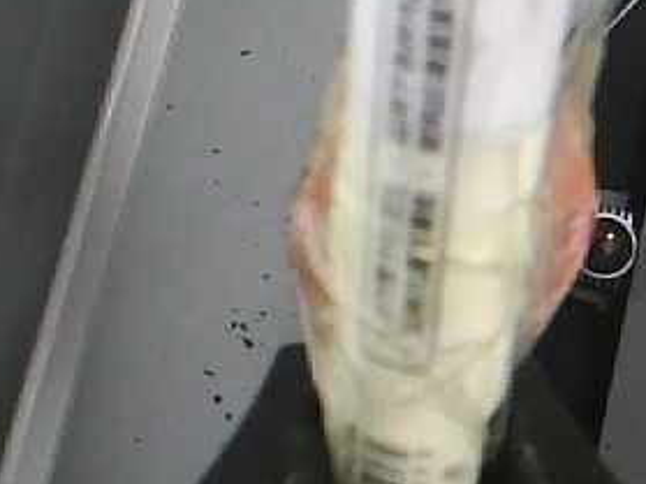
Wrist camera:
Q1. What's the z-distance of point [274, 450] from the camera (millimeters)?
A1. 93

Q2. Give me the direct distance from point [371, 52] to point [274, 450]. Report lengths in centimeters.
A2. 3.5

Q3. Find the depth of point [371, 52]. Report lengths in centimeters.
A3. 7.5

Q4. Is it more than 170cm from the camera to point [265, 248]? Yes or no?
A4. no

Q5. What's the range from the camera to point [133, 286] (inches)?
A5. 41.6

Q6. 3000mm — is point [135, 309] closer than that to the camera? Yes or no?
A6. yes

